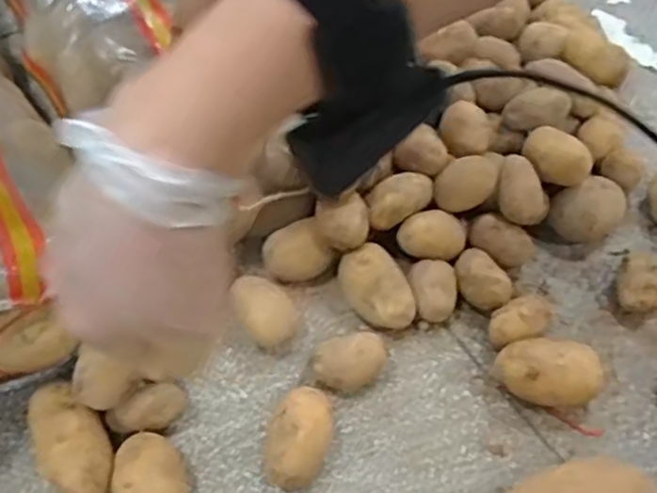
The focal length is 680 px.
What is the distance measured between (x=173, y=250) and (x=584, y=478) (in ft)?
1.781

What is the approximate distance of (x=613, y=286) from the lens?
864 mm

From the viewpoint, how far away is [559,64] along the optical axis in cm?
99.3

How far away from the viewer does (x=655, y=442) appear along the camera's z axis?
0.753 meters

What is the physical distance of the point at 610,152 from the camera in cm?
96.1

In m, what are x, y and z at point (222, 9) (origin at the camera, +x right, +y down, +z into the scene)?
(-0.036, -0.080, 0.231)

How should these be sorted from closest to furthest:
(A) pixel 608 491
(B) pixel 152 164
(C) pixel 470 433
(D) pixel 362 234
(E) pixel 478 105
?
1. (B) pixel 152 164
2. (A) pixel 608 491
3. (C) pixel 470 433
4. (D) pixel 362 234
5. (E) pixel 478 105

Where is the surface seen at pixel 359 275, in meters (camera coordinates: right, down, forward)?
(0.036, 0.034, 0.802)

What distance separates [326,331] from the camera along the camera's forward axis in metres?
0.820

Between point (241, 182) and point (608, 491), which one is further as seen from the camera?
point (608, 491)

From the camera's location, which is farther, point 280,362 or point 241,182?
point 280,362

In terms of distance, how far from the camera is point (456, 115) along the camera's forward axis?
0.931 meters

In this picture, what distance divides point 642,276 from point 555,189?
148 mm

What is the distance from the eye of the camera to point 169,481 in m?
0.664

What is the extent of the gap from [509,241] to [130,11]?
0.550 m

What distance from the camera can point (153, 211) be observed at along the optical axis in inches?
8.84

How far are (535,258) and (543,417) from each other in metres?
0.217

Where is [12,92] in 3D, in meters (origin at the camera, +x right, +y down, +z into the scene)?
(-0.392, -0.191, 0.850)

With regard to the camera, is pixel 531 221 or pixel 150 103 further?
pixel 531 221

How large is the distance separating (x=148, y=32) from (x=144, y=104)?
2.204 feet

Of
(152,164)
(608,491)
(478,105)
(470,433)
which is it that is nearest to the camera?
(152,164)

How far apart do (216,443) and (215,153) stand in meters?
0.571

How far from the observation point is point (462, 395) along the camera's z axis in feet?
2.554
